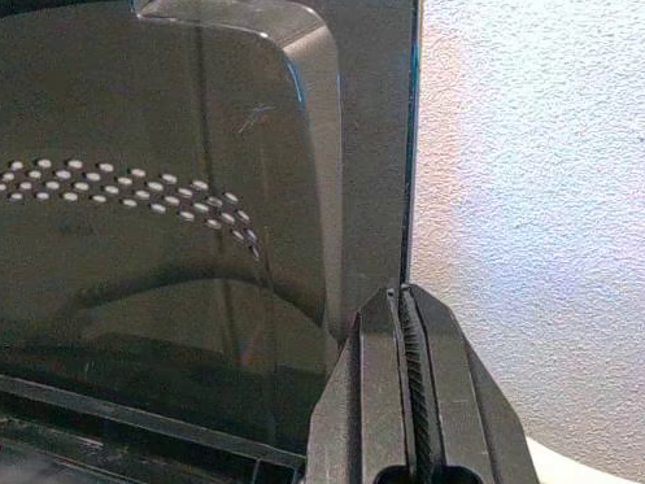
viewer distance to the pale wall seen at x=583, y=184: 0.35 meters
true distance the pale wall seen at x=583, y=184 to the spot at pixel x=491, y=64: 0.10 meters
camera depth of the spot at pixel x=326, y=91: 0.20 meters
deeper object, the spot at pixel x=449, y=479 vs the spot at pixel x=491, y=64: The spot at pixel x=491, y=64
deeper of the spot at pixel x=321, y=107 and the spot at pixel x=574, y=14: The spot at pixel x=574, y=14
